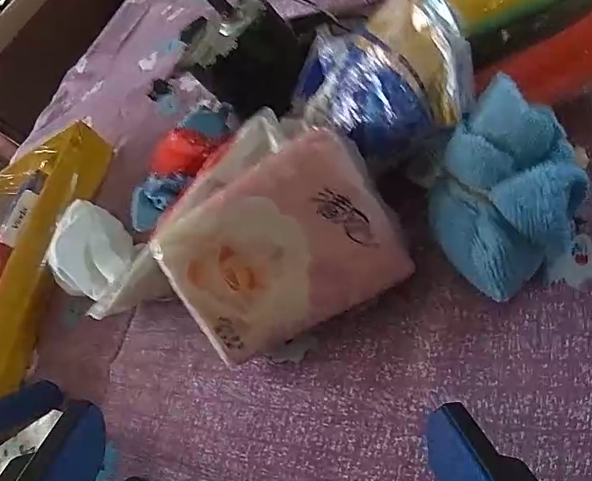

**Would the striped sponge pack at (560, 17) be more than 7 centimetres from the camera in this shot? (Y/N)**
Y

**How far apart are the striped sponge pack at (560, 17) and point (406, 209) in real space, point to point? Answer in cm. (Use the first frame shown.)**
9.2

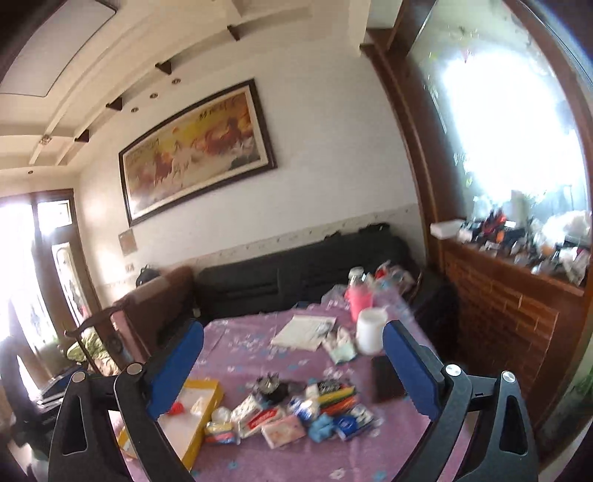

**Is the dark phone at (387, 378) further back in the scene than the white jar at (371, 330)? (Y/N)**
N

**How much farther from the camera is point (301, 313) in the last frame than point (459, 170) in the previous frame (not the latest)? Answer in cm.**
80.3

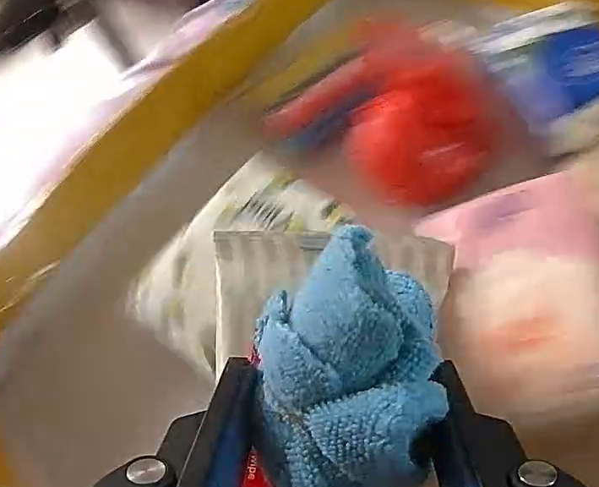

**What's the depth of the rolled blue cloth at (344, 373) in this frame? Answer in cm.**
9.3

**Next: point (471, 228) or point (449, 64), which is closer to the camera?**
point (471, 228)

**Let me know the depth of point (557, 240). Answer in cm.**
13.1

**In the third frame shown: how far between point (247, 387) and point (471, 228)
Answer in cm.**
8.2

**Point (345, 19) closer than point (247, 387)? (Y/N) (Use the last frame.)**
N

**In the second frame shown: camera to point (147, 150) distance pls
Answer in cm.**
199.3

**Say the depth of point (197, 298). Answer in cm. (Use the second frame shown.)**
202.2

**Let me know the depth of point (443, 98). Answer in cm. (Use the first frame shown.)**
13.5

